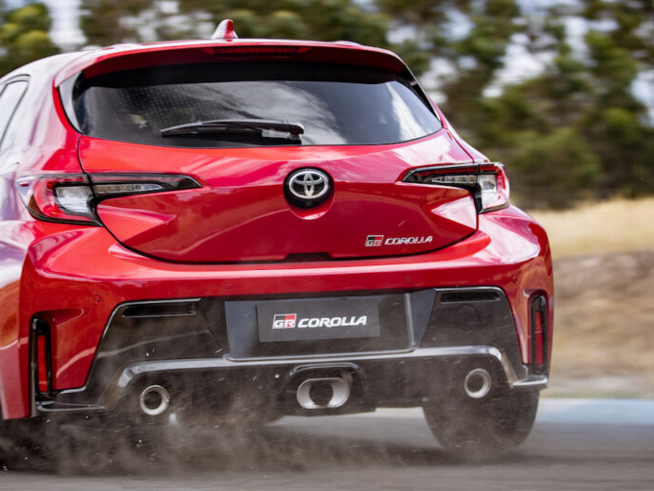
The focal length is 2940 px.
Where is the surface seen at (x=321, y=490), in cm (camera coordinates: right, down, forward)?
(-2, 82, 981)

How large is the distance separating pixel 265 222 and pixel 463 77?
38.9m

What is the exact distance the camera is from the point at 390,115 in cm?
1081

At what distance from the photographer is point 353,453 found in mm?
12487

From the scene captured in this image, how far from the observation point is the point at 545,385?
10949mm

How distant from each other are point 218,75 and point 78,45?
30.6 metres

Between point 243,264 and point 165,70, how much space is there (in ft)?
3.04

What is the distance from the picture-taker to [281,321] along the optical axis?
9.92m

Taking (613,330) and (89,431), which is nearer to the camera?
(89,431)

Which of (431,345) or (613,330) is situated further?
(613,330)

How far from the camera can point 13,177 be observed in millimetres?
10198

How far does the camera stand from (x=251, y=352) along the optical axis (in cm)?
985

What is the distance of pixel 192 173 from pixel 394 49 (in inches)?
1350

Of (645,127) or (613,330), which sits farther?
(645,127)

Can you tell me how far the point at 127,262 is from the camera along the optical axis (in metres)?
9.71

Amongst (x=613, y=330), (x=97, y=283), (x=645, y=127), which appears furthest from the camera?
(x=645, y=127)

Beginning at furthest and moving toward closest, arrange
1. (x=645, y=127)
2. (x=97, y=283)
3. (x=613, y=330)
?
(x=645, y=127) → (x=613, y=330) → (x=97, y=283)

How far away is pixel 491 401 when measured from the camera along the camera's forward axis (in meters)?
10.6

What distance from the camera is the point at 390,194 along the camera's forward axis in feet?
33.6

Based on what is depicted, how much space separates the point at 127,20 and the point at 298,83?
3161cm

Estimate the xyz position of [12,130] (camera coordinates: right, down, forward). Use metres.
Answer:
(-1.17, -0.43, 10.96)

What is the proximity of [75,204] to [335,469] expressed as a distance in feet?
6.23

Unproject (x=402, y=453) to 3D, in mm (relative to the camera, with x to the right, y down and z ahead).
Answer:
(320, 883, 12484)
